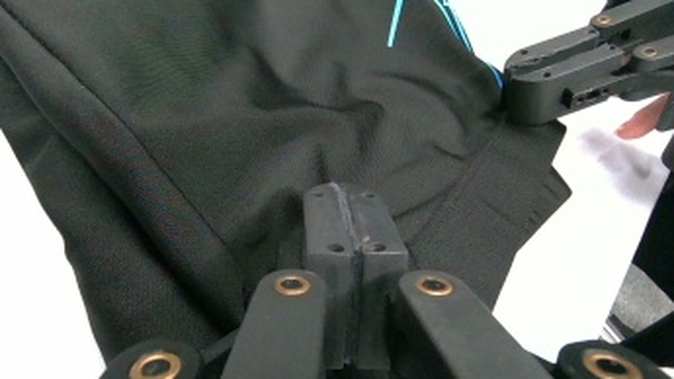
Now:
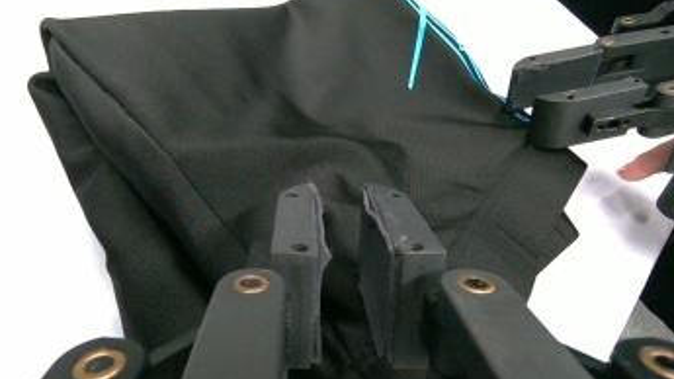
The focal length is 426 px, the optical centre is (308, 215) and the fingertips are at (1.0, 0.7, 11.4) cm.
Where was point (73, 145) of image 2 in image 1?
[16, 114]
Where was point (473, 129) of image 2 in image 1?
[455, 94]
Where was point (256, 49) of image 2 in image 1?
[227, 0]
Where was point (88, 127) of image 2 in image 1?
[33, 96]
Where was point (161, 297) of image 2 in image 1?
[129, 287]
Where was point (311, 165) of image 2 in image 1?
[290, 139]
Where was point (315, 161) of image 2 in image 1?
[294, 134]
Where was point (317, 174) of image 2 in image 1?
[296, 150]
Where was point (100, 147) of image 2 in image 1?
[48, 118]
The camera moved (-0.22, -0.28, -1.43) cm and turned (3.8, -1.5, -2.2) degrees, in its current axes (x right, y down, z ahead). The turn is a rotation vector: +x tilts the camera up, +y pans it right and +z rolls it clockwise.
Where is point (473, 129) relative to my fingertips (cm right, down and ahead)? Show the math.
Match in image 1: (455, 94)
Lens distortion: too large to triangulate
Depth by eye ≈ 19.1 cm
Right of the camera = (x − centre x) × depth / focal length = (473 − 308) × 19.1 / 426 = 7.4 cm
Down from the camera = (y − centre y) × depth / focal length = (129 − 215) × 19.1 / 426 = -3.9 cm
From the fingertips = (right, down, depth) − fingertips = (7.4, -3.9, 19.1) − (1.0, 0.7, 11.4) = (6.4, -4.6, 7.7) cm
Between the fingers? no
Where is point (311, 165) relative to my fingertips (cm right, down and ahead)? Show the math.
Match in image 1: (290, 139)
Lens distortion: small
Without the rotation = (290, 139) rotated by (-3.8, 1.5, 2.2) degrees = (304, 167)
Disparity in x = 304 − 311 = -7 px, too small to triangulate
Depth by eye ≈ 14.5 cm
Right of the camera = (x − centre x) × depth / focal length = (311 − 308) × 14.5 / 426 = 0.1 cm
Down from the camera = (y − centre y) × depth / focal length = (165 − 215) × 14.5 / 426 = -1.7 cm
From the fingertips = (right, down, depth) − fingertips = (0.1, -1.7, 14.5) − (1.0, 0.7, 11.4) = (-0.9, -2.4, 3.1) cm
Between the fingers? no
